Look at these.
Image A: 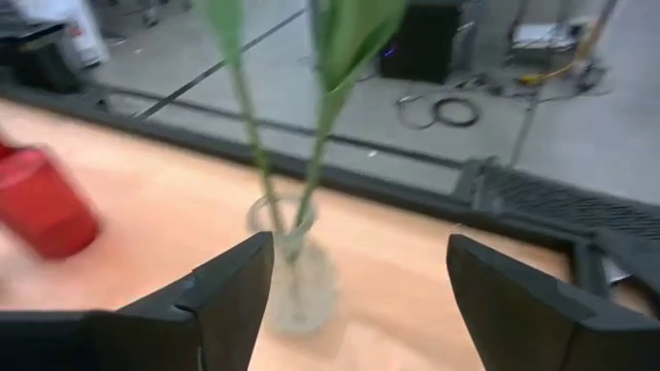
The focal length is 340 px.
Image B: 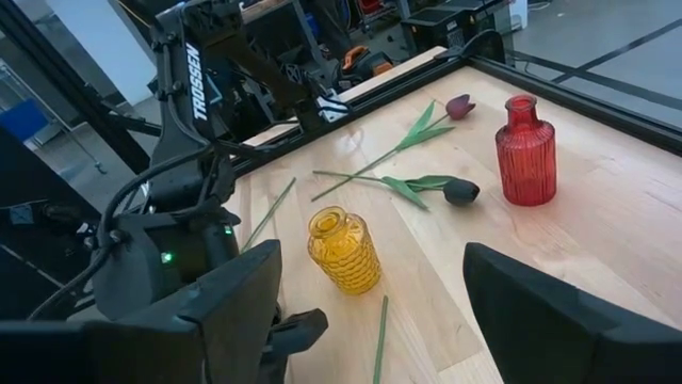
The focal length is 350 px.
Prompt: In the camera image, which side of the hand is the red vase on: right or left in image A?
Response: left

